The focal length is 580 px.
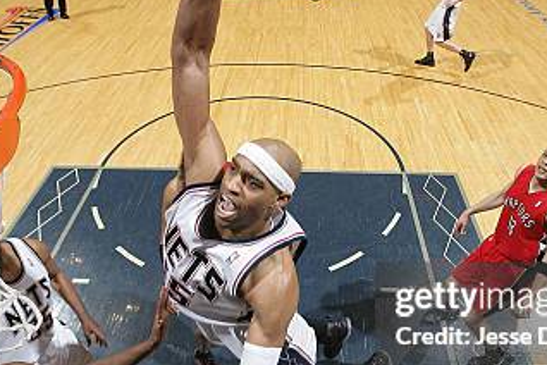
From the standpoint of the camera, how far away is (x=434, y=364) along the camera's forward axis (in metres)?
4.01

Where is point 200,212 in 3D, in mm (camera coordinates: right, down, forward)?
(-325, 136, 2588)

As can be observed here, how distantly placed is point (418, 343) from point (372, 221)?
1457mm

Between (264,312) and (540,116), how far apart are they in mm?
6394

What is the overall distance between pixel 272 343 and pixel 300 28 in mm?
9043

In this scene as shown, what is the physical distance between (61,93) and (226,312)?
613 centimetres

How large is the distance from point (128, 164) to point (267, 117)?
1.91m

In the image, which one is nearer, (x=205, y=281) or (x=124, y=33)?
(x=205, y=281)

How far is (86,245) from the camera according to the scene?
5063 millimetres

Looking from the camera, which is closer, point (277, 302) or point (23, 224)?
point (277, 302)

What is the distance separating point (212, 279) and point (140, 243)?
2.66 m

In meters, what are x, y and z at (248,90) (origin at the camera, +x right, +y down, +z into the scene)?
(-0.34, -1.27, 8.05)

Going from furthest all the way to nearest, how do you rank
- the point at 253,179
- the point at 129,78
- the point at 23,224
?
1. the point at 129,78
2. the point at 23,224
3. the point at 253,179

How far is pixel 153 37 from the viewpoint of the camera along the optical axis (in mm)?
10153

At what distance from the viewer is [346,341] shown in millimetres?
4162

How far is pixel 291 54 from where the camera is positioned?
9409 mm

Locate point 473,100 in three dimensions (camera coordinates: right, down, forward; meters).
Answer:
(2.74, -1.11, 7.91)

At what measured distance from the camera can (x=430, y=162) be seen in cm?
636

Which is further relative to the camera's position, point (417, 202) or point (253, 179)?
point (417, 202)

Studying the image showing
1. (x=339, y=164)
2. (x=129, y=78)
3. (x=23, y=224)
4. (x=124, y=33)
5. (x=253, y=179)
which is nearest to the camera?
(x=253, y=179)

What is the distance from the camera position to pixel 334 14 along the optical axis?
11.4 m

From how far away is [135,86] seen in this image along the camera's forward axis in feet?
27.1

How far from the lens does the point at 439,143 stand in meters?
6.78
